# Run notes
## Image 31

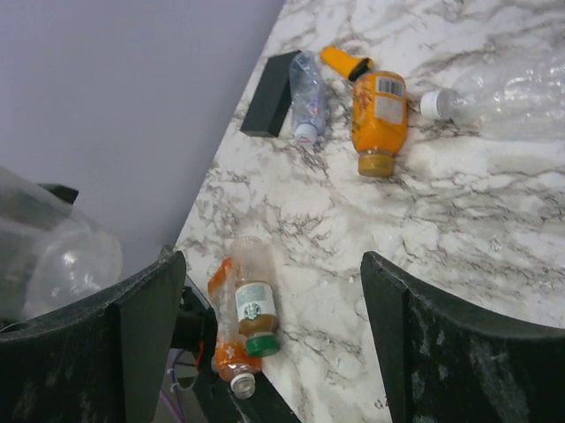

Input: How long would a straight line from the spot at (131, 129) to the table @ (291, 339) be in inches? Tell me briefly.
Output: ~21.1 inches
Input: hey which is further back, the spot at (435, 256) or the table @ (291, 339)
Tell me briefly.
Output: Looks like the table @ (291, 339).
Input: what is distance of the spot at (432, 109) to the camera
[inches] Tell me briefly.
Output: Looks like 14.3 inches.
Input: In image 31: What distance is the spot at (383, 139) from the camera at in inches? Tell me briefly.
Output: Close to 15.5 inches.
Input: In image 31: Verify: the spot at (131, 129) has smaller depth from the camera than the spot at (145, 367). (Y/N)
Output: N
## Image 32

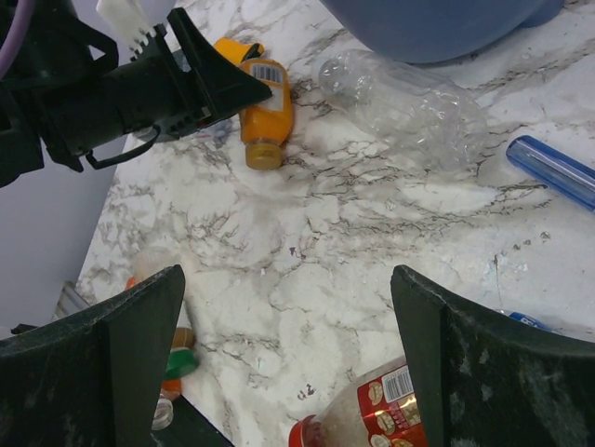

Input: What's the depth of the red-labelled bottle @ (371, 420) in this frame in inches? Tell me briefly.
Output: Somewhere near 9.4 inches.
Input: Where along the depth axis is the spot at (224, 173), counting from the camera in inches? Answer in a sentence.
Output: The camera is 19.5 inches from the spot at (224, 173).
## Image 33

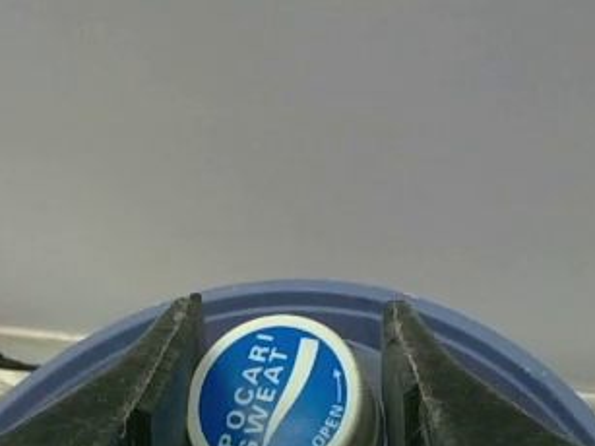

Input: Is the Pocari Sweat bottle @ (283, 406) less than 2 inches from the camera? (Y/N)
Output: N
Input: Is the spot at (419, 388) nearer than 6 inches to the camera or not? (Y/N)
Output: Y
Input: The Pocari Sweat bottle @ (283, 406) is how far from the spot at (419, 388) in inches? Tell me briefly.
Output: ~1.0 inches
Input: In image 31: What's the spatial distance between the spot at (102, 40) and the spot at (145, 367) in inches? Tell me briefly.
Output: approx 28.1 inches
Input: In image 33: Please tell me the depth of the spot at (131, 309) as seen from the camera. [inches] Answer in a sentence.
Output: The depth is 24.5 inches.
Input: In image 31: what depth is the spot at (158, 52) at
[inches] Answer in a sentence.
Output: I'd say 27.4 inches.
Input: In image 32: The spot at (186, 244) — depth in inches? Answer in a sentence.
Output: Its depth is about 20.1 inches.
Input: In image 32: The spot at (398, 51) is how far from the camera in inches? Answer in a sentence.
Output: It's about 12.0 inches away.
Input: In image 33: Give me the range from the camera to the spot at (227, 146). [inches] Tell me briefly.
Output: 17.9 inches or so.
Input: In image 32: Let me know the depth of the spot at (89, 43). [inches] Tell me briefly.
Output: Looks like 10.7 inches.
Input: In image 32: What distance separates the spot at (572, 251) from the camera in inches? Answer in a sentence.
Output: It's about 9.3 inches away.
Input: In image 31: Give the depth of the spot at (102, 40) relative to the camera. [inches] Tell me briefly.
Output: Depth: 25.1 inches.
